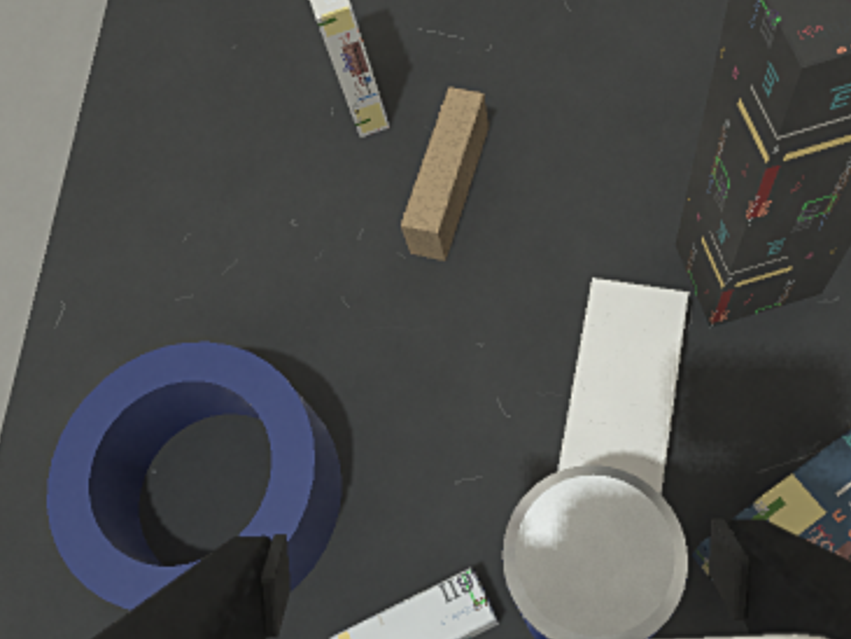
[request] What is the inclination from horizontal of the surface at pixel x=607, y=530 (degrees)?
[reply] 0°.
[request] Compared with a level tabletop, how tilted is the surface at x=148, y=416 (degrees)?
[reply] 90°.
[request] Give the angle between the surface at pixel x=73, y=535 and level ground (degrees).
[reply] 0°.
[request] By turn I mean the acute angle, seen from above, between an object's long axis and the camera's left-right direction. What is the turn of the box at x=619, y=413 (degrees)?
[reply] 77°.
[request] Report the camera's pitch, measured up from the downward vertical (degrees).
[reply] 24°.
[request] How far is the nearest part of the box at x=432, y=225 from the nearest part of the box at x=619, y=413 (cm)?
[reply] 7.5 centimeters.
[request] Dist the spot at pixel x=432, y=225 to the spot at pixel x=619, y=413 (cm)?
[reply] 12.3 centimeters.
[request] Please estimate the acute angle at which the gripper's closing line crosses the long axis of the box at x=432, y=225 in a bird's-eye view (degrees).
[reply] 72°.
